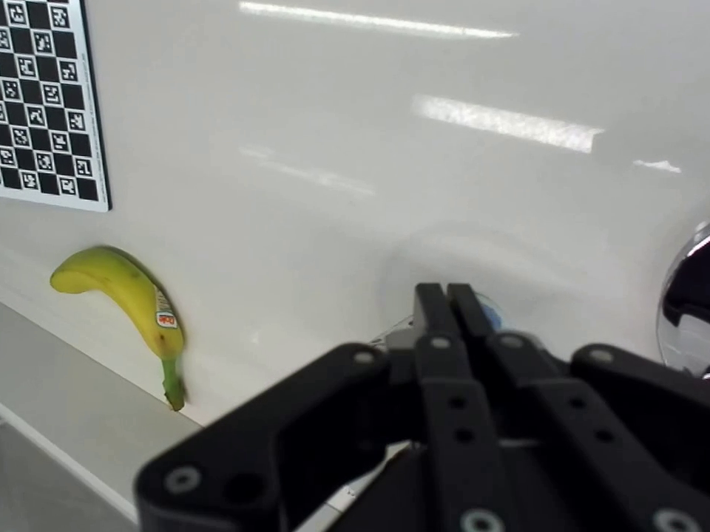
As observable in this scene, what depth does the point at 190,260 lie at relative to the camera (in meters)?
0.466

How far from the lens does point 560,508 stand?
82 millimetres

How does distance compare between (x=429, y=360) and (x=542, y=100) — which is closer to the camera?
(x=429, y=360)

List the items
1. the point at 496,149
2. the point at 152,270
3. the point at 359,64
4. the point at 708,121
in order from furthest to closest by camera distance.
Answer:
the point at 152,270, the point at 359,64, the point at 496,149, the point at 708,121

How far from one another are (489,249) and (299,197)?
13.7cm

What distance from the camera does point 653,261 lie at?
27.2 centimetres

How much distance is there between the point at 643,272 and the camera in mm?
276

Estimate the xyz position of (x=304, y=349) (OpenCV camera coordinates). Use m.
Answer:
(-0.040, 0.067, 0.428)

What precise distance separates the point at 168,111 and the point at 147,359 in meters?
0.270

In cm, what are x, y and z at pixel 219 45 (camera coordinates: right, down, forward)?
(-9.3, -15.1, 37.0)

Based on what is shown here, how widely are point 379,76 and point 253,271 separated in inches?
7.38

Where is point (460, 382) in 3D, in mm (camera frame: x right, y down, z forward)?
(20, 22, 105)

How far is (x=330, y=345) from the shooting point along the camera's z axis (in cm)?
41.0

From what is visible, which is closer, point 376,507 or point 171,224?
point 376,507

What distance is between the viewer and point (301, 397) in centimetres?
10.5

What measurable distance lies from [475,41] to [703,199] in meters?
0.133

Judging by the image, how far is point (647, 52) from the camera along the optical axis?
9.60 inches

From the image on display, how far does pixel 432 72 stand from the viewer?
298mm

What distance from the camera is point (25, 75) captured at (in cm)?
46.0

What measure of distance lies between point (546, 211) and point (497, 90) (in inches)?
2.70

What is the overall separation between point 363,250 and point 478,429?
0.906 ft

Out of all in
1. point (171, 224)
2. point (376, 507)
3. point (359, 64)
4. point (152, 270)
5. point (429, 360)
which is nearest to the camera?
point (376, 507)

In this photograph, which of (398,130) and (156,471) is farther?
(398,130)
